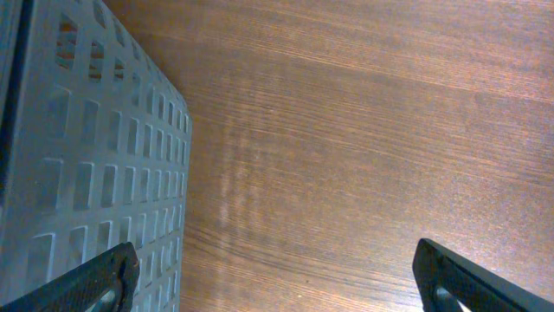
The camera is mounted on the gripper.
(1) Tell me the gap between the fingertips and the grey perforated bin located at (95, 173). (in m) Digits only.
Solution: 0.131
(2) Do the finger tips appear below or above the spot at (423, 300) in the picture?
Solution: above
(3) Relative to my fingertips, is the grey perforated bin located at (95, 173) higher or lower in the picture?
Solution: higher
